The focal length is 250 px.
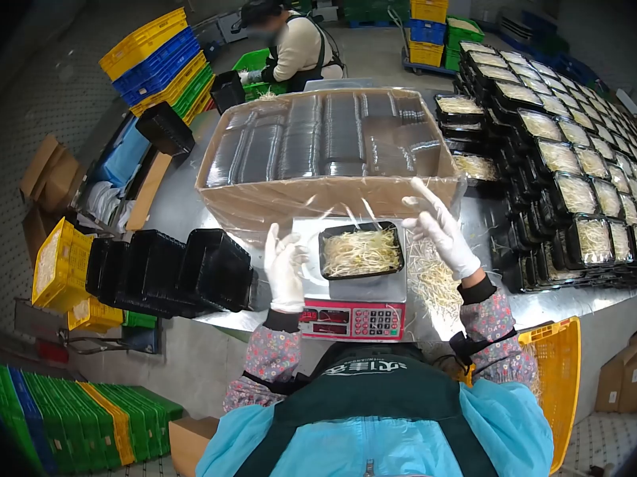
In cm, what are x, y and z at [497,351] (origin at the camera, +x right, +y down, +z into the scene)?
(28.2, 18.1, 28.1)

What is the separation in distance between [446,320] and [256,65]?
1886mm

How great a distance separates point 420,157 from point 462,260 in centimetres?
39.7

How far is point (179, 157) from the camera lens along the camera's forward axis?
3.452 ft

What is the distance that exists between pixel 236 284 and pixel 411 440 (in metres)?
0.539

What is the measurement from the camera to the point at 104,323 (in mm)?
988

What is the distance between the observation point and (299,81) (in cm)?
112.9

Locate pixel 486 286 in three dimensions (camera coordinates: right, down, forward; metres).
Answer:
(0.267, 0.078, 0.320)

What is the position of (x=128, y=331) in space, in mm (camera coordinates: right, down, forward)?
(-1517, 739, 1398)

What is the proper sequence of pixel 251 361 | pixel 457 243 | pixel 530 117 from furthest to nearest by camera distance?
1. pixel 530 117
2. pixel 251 361
3. pixel 457 243

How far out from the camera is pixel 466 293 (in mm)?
349

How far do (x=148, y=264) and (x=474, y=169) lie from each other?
1033 millimetres

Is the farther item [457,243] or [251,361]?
[251,361]

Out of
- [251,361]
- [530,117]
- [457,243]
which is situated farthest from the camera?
[530,117]

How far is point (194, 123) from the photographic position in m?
1.281

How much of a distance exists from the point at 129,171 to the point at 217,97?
1.967 meters

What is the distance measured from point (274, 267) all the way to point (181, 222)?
62.1 cm

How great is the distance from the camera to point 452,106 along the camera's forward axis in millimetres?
654

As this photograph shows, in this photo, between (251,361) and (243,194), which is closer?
(251,361)

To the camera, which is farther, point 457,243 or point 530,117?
point 530,117

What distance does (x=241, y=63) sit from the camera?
1340 millimetres

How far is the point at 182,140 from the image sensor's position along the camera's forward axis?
988mm

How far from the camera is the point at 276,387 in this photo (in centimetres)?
37.2
